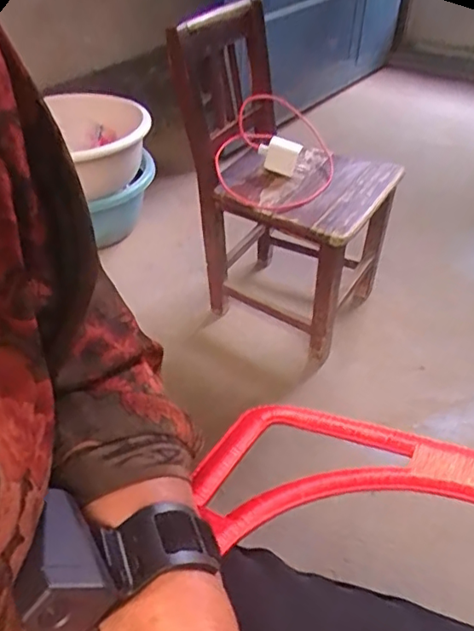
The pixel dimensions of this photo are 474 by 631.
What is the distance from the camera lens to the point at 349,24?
261.7 centimetres

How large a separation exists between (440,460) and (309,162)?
0.99 metres

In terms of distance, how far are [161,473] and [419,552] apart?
19.8cm

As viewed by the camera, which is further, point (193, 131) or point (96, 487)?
point (193, 131)

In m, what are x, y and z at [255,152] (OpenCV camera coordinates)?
(0.037, -0.331, 1.160)

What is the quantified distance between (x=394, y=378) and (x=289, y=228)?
441 mm

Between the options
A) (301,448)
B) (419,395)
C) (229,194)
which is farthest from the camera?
(419,395)

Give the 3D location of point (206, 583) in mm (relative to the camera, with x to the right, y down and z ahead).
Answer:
(-13, 117, 242)

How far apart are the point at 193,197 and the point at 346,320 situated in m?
0.62

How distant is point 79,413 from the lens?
0.999 ft

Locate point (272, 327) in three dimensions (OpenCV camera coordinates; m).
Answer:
(0.081, 0.028, 1.297)

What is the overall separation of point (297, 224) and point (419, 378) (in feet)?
1.54

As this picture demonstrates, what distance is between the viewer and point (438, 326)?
4.385 feet

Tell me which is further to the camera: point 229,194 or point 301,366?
point 301,366

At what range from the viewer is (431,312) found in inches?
54.87

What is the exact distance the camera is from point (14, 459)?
0.722 feet

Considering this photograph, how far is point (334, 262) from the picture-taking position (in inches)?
40.69

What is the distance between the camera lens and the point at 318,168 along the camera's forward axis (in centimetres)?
121.5

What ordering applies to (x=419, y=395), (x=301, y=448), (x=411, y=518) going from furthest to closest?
(x=419, y=395) → (x=301, y=448) → (x=411, y=518)

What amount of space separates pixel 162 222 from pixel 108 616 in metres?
1.58

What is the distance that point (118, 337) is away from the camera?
34.2cm

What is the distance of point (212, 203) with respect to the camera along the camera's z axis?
3.611 feet

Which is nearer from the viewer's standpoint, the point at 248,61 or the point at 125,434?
the point at 125,434
